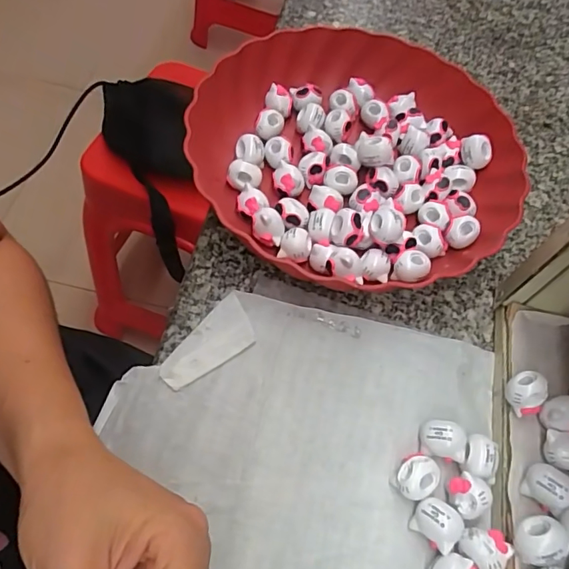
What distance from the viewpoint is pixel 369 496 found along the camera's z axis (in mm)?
279

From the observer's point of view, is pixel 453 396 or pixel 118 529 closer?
pixel 118 529

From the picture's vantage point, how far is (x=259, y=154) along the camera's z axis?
14.96 inches

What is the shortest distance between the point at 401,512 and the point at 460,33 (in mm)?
481

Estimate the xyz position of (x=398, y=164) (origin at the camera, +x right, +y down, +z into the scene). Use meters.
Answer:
(0.089, -0.094, 0.386)

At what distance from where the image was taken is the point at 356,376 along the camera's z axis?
1.022 feet

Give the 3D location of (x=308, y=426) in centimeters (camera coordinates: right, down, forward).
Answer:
(1.4, 8.5, 29.3)

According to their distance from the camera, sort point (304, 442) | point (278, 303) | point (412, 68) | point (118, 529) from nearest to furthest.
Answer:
point (118, 529) → point (304, 442) → point (278, 303) → point (412, 68)

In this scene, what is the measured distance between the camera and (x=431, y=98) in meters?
0.408

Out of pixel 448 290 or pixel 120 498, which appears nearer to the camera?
pixel 120 498

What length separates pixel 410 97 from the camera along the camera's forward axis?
1.368 ft

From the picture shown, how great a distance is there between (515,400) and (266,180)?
233 millimetres

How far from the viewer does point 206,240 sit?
35.6cm

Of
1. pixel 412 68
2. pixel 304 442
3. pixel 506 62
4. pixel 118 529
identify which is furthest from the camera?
pixel 506 62

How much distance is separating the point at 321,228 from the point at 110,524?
0.228m

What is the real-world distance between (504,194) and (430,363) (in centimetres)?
14.1

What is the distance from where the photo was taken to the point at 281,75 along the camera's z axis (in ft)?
1.345

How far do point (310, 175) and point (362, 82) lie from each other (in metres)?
0.114

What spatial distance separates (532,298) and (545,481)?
0.375 ft

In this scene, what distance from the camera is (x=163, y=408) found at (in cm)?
29.1

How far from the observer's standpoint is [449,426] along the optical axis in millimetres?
284

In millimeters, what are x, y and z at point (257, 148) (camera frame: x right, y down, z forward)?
(-21, -105, 379)

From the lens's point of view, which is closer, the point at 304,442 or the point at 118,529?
the point at 118,529
